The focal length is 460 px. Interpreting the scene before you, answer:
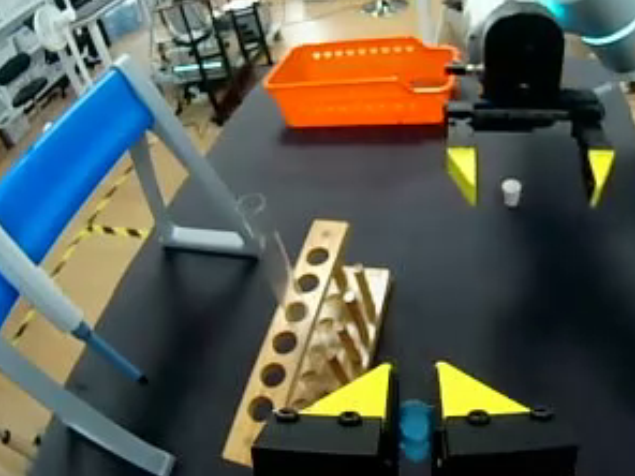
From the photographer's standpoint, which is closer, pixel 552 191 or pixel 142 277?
pixel 552 191

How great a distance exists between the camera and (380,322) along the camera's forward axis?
1.461ft

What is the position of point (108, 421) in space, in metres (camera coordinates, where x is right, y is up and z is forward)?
(-0.192, -0.162, 0.352)

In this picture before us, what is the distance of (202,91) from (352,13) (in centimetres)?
129.9

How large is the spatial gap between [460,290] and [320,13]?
11.085 ft

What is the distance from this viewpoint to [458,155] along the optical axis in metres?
0.315

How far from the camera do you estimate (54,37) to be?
2.389 m

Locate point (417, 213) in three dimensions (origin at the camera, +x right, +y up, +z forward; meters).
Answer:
(0.120, 0.029, 0.540)

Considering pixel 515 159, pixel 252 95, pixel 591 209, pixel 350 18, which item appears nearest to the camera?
pixel 591 209

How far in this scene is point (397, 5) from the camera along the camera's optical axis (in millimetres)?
3072

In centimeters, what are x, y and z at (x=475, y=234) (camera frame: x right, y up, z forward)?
(17.6, 0.2, 49.1)

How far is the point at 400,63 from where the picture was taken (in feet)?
2.366

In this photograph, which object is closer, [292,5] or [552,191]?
[552,191]

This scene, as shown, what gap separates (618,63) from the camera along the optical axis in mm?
410

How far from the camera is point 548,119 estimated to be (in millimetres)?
334

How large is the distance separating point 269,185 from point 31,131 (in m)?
3.799

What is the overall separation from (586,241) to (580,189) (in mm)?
87

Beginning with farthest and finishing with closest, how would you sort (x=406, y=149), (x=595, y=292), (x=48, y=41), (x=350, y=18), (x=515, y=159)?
(x=350, y=18) → (x=48, y=41) → (x=406, y=149) → (x=515, y=159) → (x=595, y=292)

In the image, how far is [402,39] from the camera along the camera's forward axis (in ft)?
2.282

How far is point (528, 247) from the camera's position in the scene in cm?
45.7

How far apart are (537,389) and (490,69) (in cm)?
28.2

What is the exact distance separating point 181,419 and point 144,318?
6.08 inches

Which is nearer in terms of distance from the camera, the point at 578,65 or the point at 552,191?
the point at 552,191
